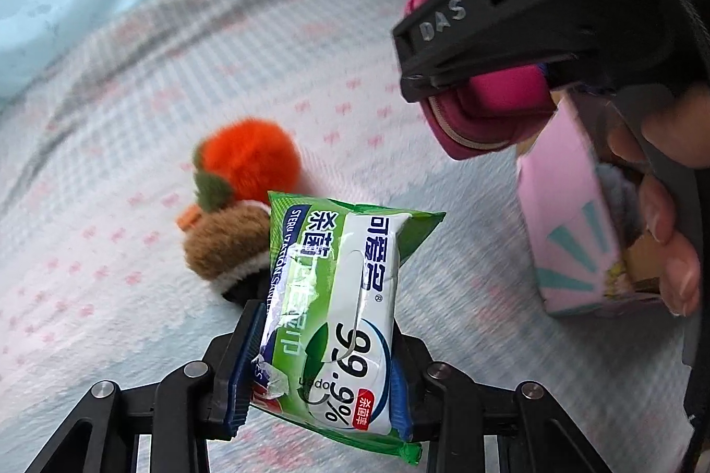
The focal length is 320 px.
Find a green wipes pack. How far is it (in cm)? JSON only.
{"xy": [325, 372], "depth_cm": 7.9}
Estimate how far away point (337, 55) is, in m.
0.329
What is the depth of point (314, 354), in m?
0.080
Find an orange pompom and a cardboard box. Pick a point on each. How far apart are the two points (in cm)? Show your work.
Orange pompom: at (253, 153), depth ~ 21.1 cm
Cardboard box: at (586, 270), depth ~ 16.5 cm
Difference in the image plane ~ 24.4 cm
Depth difference = 21.1 - 16.5 = 4.6 cm
Distance = sqrt(difference in the image plane**2 + depth difference**2) = sqrt(24.4**2 + 4.6**2) = 24.8 cm
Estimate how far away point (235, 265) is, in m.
0.203
